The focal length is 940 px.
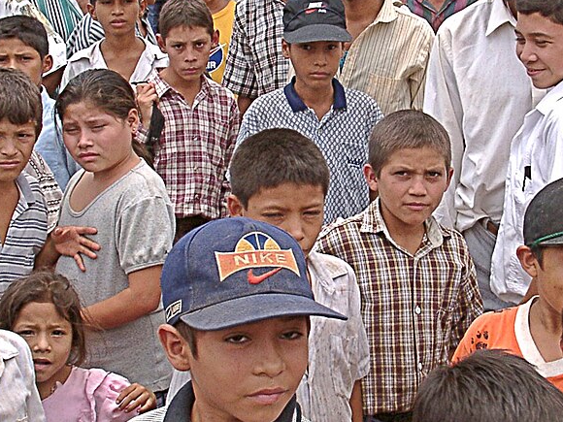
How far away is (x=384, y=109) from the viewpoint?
4.11 metres

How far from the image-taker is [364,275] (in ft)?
9.79

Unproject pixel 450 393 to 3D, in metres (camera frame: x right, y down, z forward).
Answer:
(0.33, 0.36, 1.84)

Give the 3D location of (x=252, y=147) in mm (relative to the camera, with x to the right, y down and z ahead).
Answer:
(-87, -194, 2904)

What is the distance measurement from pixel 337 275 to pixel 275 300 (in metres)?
0.96

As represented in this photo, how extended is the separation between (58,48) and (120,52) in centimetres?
53

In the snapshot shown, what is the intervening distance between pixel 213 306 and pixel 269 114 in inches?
76.8

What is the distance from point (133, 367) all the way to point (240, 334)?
1.46m

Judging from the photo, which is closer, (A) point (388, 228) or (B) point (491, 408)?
(B) point (491, 408)

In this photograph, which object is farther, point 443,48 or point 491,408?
point 443,48

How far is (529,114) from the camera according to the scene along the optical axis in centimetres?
295

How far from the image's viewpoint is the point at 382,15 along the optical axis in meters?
4.14

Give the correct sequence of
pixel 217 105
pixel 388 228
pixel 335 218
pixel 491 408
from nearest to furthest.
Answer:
pixel 491 408 → pixel 388 228 → pixel 335 218 → pixel 217 105

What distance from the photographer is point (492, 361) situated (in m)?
1.88

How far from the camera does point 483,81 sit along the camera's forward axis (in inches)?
132

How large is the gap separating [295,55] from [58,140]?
110 cm

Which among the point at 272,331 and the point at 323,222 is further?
the point at 323,222

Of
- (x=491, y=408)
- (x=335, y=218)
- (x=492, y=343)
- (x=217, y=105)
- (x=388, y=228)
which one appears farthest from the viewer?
(x=217, y=105)

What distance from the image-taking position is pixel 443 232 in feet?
10.2

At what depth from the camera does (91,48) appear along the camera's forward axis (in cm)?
471

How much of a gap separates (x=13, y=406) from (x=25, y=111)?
131 centimetres

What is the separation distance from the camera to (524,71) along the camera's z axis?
3.28 metres

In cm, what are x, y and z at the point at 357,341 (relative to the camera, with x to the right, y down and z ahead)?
(23, 39, 279)
